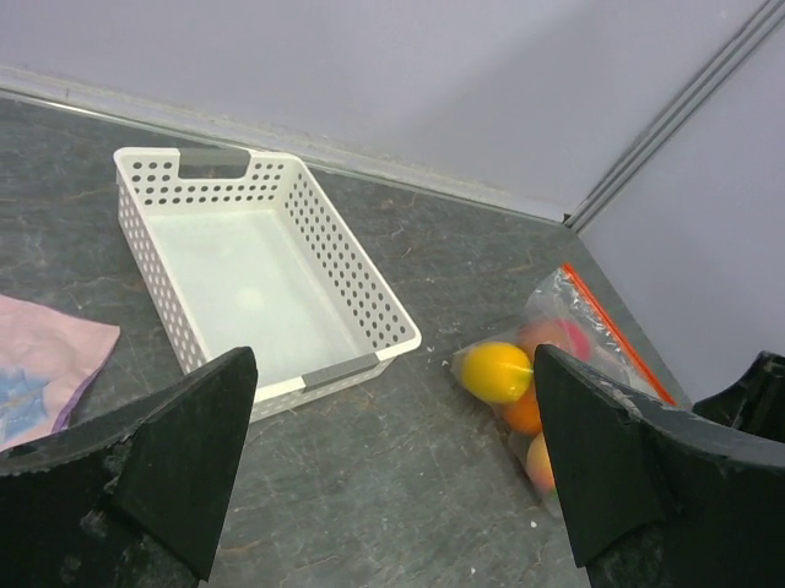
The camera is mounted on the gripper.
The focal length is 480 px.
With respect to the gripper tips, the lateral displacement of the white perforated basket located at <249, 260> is seven inches left.
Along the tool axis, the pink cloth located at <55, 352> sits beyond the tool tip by five inches.
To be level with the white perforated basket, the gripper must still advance twelve inches.
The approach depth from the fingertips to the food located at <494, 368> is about seven inches.
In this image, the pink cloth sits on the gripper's left.
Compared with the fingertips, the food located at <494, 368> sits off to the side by four inches right.
